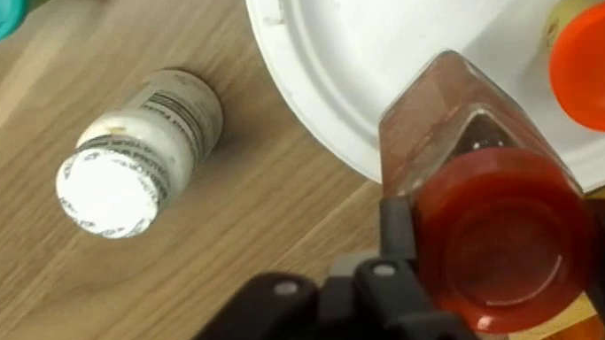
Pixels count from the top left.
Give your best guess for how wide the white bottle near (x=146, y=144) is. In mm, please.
43

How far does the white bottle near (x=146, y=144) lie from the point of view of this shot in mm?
251

